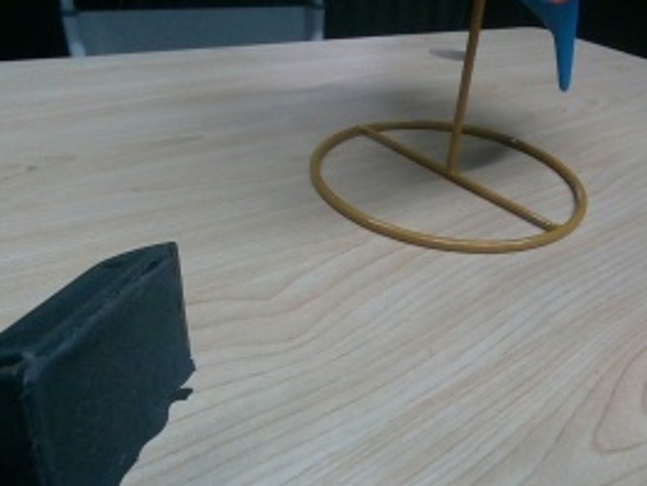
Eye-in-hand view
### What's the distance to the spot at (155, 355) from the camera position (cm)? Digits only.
8.4

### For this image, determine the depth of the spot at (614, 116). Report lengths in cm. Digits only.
42.7

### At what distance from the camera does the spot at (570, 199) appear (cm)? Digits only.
29.3

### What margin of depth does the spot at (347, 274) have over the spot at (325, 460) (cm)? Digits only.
7.5

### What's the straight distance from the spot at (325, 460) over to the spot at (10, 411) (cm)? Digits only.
10.9

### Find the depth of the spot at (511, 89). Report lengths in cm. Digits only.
47.1

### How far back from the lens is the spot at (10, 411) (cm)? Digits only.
5.9

